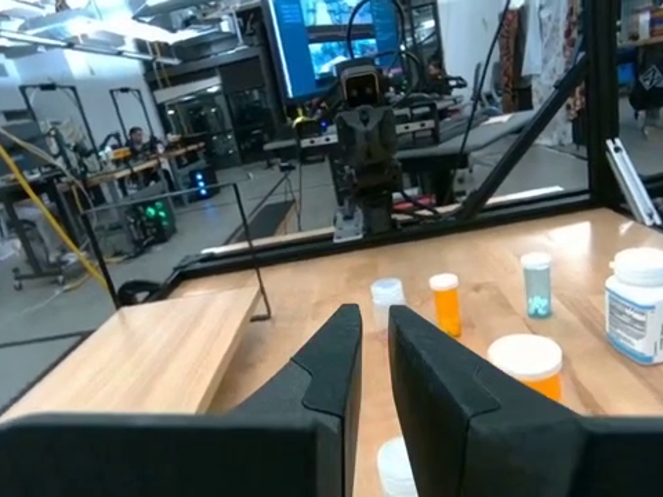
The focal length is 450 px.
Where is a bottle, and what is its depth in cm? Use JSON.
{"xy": [644, 291], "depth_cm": 33.8}
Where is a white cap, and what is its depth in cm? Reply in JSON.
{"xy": [524, 354], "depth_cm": 28.8}
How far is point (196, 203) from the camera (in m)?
5.58
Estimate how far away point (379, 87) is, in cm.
58.3
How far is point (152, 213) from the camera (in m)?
4.66
